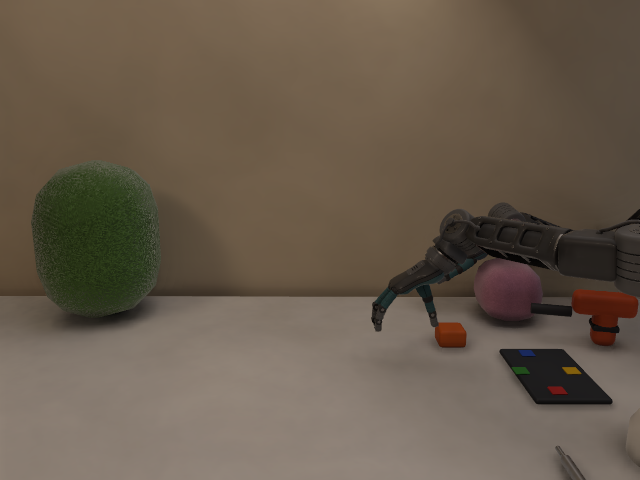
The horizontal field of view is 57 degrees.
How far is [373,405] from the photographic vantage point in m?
1.048

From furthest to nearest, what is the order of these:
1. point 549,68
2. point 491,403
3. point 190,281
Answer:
1. point 190,281
2. point 549,68
3. point 491,403

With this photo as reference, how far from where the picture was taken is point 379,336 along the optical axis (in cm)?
134.6

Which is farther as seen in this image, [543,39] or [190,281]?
[190,281]

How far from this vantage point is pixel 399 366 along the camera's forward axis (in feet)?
3.932

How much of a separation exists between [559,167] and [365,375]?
2.764ft

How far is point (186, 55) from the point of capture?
1.512 meters

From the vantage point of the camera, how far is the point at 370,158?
1.580m

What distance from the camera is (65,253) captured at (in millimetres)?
1299

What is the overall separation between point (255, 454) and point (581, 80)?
1.251m

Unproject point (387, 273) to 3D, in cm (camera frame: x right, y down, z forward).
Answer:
(19.0, 9.4, 165.8)

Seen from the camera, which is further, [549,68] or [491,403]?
[549,68]

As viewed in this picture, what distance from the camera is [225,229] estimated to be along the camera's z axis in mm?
1623

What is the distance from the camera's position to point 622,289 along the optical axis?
2.879ft

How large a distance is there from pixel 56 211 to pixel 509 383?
1013 millimetres

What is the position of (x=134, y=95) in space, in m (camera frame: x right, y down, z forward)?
(-0.484, -0.377, 1.535)

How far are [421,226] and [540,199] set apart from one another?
332 mm

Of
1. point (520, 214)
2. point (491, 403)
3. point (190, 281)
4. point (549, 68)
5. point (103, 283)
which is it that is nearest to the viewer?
point (491, 403)

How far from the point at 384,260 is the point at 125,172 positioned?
2.375ft

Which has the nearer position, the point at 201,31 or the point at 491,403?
the point at 491,403

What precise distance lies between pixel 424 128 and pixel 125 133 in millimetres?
792

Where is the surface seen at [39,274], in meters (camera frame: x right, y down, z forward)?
(-0.650, 0.080, 1.364)

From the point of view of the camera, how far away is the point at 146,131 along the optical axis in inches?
61.31
